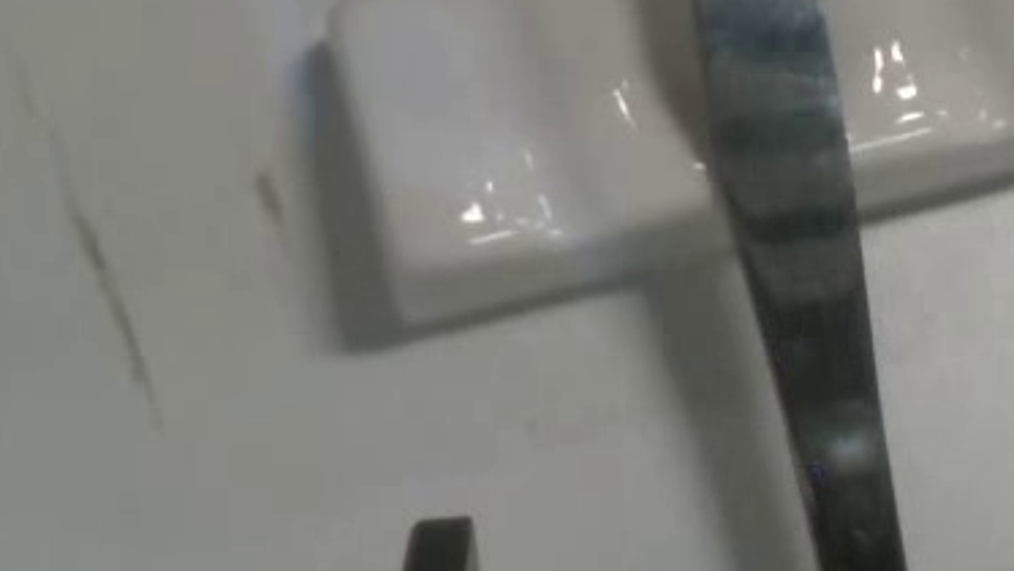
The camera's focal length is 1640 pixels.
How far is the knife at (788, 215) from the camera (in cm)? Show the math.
Physical size ≈ 1.5 cm
Endpoints: (733, 224), (854, 205)
Size in the image = sqrt((854 - 733)^2 + (224 - 205)^2) = 122 px
Distance from the camera = focal length * physical size / size in the image = 1640 * 1.5 / 122 = 20.2 cm
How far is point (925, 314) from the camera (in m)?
0.229
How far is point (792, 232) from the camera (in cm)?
21.0
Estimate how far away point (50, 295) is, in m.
0.220
